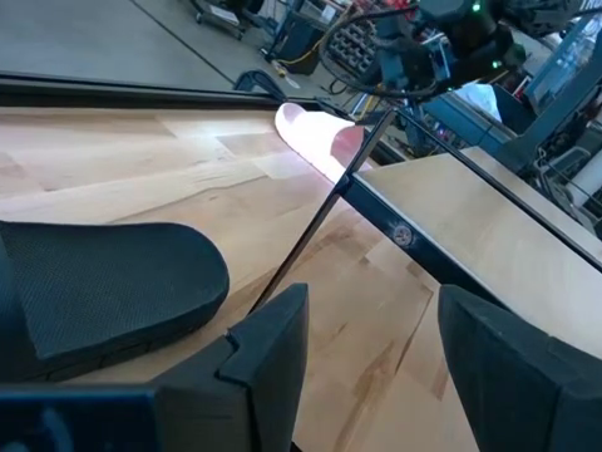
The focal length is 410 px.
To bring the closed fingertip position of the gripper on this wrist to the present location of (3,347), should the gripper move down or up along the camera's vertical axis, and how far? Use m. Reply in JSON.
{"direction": "down", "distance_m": 0.025}

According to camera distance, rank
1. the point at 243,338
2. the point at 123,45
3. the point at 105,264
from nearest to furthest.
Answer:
the point at 243,338 → the point at 105,264 → the point at 123,45

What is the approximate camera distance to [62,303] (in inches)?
7.57

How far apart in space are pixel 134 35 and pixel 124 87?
2818mm

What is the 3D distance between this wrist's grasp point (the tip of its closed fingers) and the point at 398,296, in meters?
0.258

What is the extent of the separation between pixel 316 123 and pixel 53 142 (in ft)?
1.144

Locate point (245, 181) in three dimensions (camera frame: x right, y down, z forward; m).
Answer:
(-0.051, -0.042, 0.390)

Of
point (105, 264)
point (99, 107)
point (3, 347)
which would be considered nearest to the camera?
point (3, 347)

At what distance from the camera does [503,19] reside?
428 mm

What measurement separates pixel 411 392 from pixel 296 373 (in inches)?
8.53

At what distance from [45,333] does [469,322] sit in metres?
0.175

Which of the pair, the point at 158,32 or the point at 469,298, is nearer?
the point at 469,298

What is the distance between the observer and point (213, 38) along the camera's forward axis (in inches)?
136.92

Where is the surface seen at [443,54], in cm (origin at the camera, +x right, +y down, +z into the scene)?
(16.4, -19.7, 45.4)

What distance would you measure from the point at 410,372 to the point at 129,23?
3.315 metres

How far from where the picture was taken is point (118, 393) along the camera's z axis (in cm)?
3.6

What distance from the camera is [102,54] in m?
2.386

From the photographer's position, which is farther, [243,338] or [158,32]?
[158,32]

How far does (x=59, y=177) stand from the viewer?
29.0cm

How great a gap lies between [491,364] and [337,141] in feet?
1.692

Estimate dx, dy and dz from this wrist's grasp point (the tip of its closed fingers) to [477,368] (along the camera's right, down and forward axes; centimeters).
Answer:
(1.6, 0.9, -2.8)

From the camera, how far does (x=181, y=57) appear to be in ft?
9.514

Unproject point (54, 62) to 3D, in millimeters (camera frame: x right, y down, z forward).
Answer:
(-1200, -801, 2097)

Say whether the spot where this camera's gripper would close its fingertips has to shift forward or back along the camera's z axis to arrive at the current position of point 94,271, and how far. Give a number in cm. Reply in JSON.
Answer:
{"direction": "forward", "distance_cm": 10.5}

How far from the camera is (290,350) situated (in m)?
0.082

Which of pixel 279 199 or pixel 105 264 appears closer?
pixel 105 264

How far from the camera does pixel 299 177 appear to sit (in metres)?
0.444
